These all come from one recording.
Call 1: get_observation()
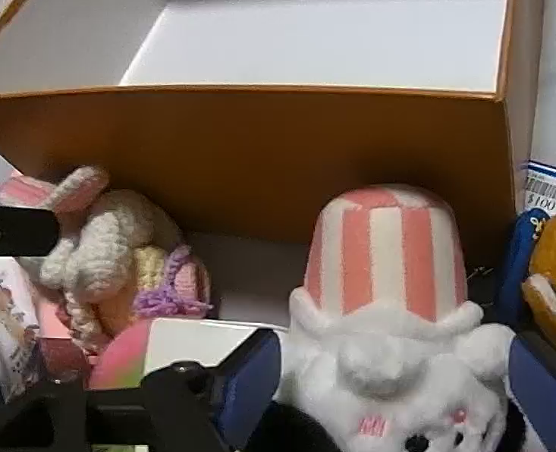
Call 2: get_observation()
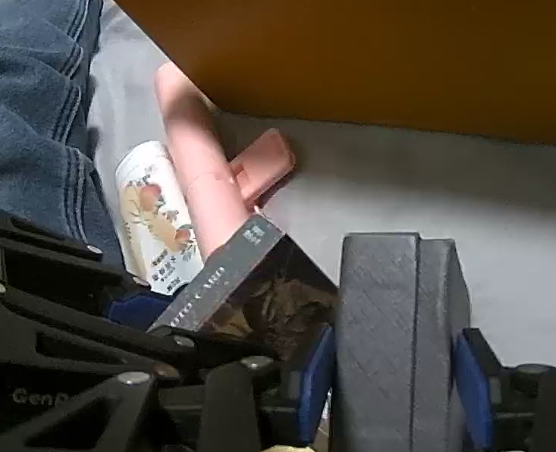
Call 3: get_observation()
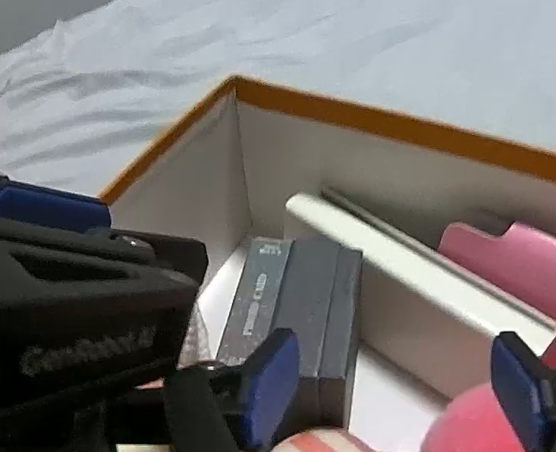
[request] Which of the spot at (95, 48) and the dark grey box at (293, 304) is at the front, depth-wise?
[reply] the dark grey box at (293, 304)
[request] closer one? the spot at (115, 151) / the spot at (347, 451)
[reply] the spot at (347, 451)
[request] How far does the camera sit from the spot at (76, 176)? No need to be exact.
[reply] 40 centimeters
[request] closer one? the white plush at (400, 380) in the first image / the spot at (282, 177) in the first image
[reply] the white plush at (400, 380) in the first image
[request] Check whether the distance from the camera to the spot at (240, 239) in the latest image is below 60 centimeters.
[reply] yep
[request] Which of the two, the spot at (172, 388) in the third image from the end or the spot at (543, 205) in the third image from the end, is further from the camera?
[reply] the spot at (543, 205) in the third image from the end
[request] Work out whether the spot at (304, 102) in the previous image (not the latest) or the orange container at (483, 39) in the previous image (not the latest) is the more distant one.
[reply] the spot at (304, 102) in the previous image (not the latest)
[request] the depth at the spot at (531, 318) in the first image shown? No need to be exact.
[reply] 21 centimeters
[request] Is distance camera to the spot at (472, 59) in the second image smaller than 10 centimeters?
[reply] nope
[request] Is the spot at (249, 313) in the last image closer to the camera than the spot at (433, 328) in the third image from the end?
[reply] nope
